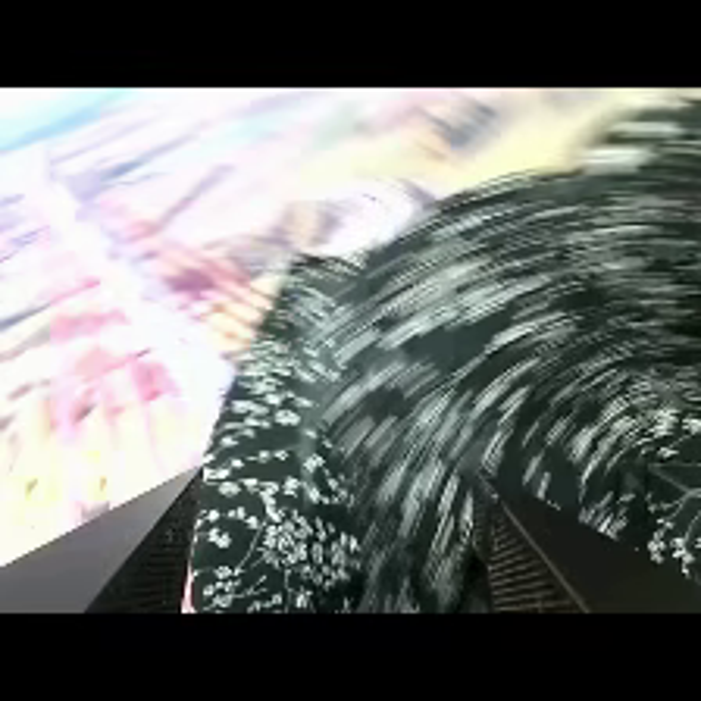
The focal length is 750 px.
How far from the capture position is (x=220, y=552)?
46.8 centimetres

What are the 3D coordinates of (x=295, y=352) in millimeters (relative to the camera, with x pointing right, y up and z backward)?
(-24, 9, -583)

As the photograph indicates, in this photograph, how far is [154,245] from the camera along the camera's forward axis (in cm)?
62.1

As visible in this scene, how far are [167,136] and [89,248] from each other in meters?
0.140

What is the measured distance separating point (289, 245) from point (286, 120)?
15.1 centimetres

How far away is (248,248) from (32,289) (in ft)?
0.572

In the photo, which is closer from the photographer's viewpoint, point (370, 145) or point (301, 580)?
point (301, 580)

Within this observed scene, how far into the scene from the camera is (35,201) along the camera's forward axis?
2.060 ft

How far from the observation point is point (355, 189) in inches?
26.66

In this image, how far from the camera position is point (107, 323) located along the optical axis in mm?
580

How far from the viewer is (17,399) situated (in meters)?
0.547

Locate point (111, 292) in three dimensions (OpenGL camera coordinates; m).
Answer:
(-0.171, 0.056, -0.594)

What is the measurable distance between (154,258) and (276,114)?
0.204 metres

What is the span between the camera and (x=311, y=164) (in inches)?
27.07

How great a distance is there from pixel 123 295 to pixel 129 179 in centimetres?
11.9

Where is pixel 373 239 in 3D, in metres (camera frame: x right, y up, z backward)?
(0.040, 0.107, -0.649)

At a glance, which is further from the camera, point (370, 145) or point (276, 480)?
point (370, 145)

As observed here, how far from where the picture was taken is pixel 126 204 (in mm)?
634

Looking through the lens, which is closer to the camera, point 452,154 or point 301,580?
point 301,580

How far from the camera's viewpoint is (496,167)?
2.338 feet

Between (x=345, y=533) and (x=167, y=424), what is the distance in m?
0.152
